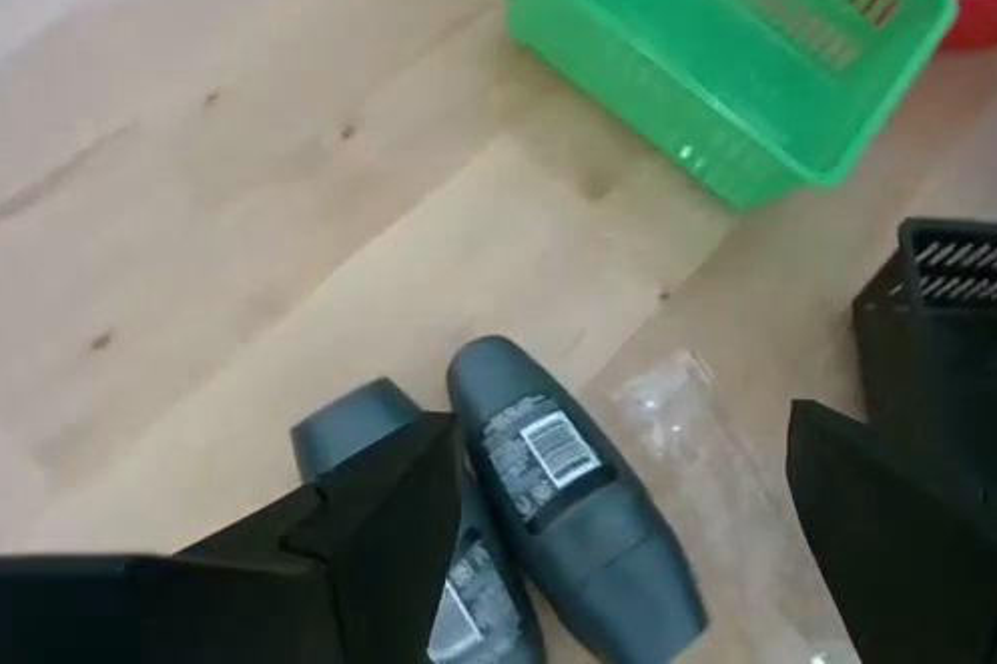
The fingertips would draw level with the green tray at pixel [751, 45] after a forward move of 23.0 cm.
The horizontal and vertical correction to target the green tray at pixel [751, 45] is 7.7 cm to the right and 6.8 cm up.
